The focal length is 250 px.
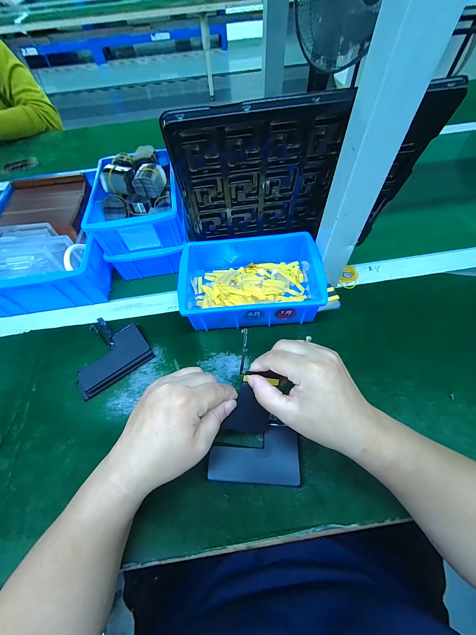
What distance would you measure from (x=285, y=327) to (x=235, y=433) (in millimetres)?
165

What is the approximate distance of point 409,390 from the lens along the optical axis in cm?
31.5

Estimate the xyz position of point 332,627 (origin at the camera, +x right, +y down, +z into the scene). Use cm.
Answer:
(7.4, 24.4, 19.4)

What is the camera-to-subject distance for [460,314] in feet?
1.221

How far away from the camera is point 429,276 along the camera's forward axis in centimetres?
41.4

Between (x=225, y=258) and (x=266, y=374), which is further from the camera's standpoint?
(x=225, y=258)

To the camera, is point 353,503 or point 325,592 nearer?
point 325,592

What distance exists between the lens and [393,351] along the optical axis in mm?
345

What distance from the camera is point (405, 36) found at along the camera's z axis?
0.169 meters

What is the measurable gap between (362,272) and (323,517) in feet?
1.151

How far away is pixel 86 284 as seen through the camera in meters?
0.375

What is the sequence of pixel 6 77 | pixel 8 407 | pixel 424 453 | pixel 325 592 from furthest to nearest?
pixel 6 77 > pixel 8 407 > pixel 325 592 > pixel 424 453

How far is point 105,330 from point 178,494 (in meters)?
0.242

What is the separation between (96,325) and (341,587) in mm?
425

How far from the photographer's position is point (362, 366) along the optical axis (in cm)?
33.6

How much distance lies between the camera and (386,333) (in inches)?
14.40

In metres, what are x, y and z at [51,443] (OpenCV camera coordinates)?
(-0.229, 0.156, 0.304)

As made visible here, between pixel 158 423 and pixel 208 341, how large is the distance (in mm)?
183

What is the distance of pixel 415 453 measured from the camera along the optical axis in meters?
0.199

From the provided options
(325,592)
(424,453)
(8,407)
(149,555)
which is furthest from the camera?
(8,407)

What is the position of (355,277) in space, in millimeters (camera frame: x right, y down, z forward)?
(196, -66, 410)

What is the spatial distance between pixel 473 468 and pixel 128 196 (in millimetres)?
541

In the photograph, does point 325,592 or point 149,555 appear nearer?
point 325,592
